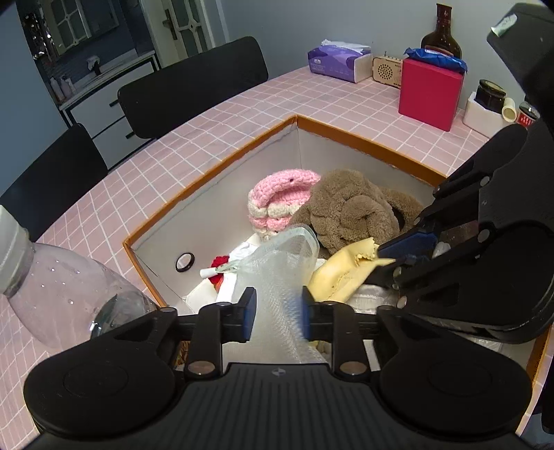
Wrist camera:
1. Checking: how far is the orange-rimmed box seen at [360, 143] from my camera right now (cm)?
21.7
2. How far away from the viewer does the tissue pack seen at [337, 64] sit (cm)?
53.1
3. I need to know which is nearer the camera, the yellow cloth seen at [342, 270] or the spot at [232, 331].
spot at [232, 331]
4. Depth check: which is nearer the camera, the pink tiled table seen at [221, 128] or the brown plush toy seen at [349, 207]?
brown plush toy
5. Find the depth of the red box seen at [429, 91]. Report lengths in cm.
36.1
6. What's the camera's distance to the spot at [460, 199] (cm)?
11.9
